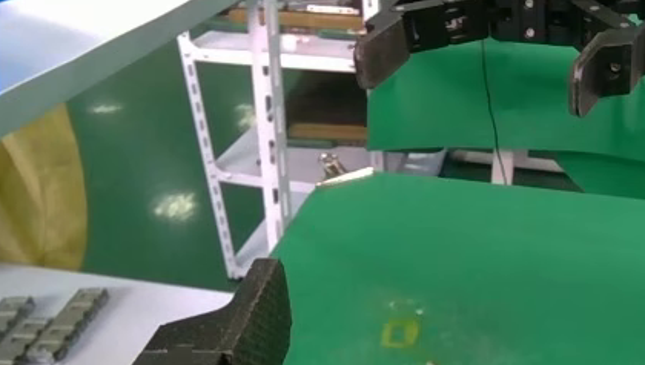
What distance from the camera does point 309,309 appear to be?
0.617 m

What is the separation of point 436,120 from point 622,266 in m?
0.733

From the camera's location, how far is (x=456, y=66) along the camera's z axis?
1.296m

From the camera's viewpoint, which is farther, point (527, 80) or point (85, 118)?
point (85, 118)

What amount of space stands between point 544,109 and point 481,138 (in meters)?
0.139

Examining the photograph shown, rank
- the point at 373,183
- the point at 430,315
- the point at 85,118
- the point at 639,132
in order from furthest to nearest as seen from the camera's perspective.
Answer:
the point at 85,118
the point at 639,132
the point at 373,183
the point at 430,315

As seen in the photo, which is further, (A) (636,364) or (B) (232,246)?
(B) (232,246)

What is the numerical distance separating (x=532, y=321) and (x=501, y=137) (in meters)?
0.806

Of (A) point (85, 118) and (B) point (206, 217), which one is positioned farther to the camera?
(A) point (85, 118)

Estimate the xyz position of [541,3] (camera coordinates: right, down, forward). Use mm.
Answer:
(111, -91, 332)

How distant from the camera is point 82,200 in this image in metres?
0.903

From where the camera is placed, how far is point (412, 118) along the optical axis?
1.357m

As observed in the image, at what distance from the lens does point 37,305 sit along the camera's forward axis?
0.801m

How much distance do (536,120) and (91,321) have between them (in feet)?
2.966

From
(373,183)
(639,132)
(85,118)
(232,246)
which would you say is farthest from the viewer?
(85,118)

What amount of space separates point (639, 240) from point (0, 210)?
0.761 meters

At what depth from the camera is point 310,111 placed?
219.9 centimetres

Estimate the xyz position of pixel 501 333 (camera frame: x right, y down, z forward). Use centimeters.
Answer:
(15.9, 13.5, 57.2)

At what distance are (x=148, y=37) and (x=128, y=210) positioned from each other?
192.1 centimetres

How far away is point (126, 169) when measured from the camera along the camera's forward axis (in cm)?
258.3

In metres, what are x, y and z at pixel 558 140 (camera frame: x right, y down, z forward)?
(0.480, -0.088, 1.314)

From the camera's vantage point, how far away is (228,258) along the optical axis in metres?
1.993

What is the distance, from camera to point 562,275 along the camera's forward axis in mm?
641
